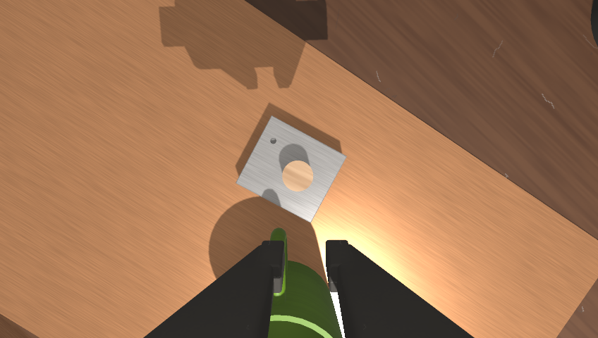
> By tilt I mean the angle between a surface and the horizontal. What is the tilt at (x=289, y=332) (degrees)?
0
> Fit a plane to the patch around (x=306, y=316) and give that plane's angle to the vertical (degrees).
1
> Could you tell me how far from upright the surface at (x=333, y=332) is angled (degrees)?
0
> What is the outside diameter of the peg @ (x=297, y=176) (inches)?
0.8
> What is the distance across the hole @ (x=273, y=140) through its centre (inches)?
0.2
